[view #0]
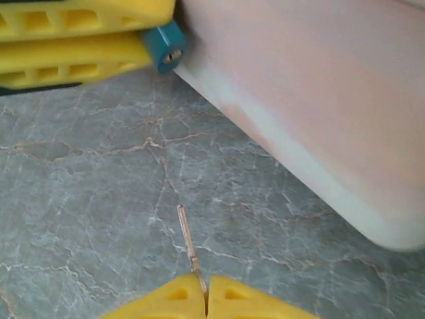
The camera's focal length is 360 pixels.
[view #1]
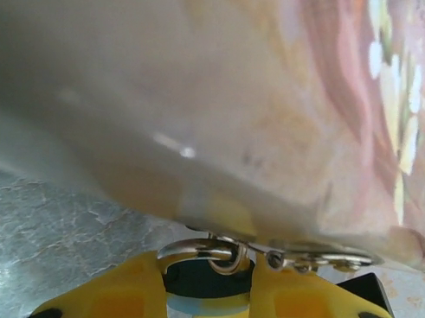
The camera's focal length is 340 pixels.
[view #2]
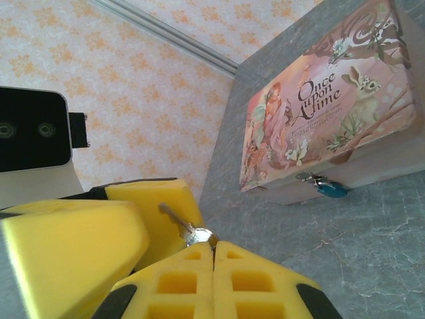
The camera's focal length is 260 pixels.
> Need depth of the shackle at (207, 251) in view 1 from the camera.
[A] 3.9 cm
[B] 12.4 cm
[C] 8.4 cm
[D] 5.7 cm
[C]
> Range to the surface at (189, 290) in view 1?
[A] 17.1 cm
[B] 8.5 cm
[B]
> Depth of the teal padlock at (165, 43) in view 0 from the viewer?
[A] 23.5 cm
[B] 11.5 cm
[B]
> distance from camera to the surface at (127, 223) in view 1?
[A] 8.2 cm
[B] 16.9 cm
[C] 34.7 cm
[B]
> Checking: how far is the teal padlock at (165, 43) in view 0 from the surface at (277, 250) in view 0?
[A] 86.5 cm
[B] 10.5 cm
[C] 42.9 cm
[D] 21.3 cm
[B]
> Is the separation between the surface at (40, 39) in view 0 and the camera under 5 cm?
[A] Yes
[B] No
[B]
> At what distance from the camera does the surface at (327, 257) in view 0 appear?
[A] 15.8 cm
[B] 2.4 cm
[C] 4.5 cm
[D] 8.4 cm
[A]
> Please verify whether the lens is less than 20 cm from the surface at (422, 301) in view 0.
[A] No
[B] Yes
[B]
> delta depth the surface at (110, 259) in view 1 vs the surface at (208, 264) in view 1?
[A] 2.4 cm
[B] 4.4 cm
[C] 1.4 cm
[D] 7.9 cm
[D]
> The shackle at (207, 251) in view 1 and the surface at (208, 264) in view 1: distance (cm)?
0.5 cm
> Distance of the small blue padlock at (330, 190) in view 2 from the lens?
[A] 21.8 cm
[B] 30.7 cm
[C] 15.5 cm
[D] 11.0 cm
[B]
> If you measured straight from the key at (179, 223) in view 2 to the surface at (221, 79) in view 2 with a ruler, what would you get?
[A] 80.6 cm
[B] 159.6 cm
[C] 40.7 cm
[A]
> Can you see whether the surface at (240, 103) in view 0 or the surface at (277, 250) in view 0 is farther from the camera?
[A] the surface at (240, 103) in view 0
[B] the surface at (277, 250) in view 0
[B]
